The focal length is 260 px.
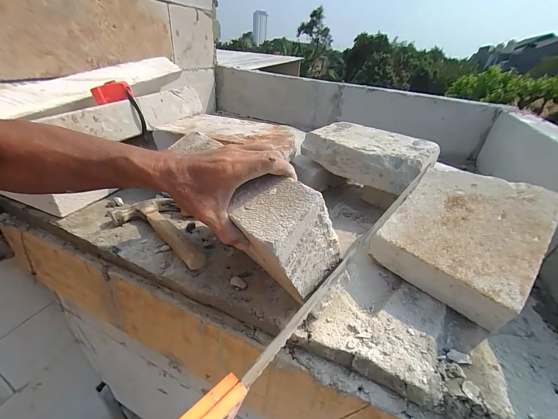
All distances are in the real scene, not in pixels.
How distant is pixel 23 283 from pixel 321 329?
33.13 inches

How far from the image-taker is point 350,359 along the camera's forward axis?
0.336 metres

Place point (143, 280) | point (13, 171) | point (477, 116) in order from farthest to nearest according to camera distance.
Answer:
point (477, 116)
point (143, 280)
point (13, 171)

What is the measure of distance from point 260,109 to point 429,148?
862 millimetres

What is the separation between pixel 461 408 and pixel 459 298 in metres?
0.136

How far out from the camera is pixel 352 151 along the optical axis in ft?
1.903

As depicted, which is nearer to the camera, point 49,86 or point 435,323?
point 435,323

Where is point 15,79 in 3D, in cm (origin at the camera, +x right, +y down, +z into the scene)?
(-59.7, -29.4, 58.2)

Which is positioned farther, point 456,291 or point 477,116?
point 477,116

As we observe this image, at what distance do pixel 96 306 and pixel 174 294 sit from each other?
0.279 m

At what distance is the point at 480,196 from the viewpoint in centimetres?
44.6

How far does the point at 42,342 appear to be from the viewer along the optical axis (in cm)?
79.9

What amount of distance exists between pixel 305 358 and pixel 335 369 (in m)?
0.042

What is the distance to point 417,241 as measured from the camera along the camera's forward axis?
1.311 feet

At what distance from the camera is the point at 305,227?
0.798 ft

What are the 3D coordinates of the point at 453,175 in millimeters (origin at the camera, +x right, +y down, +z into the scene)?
(330, -64, 487)

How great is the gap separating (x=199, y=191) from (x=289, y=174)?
9.3cm

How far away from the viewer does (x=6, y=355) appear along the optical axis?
0.708 meters

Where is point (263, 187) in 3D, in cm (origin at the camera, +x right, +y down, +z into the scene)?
(-1.6, -2.4, 27.3)

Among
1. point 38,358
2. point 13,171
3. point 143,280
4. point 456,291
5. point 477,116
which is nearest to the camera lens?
point 13,171

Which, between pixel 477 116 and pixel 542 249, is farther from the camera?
pixel 477 116

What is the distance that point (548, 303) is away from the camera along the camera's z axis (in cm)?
43.0

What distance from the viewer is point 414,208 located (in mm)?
444
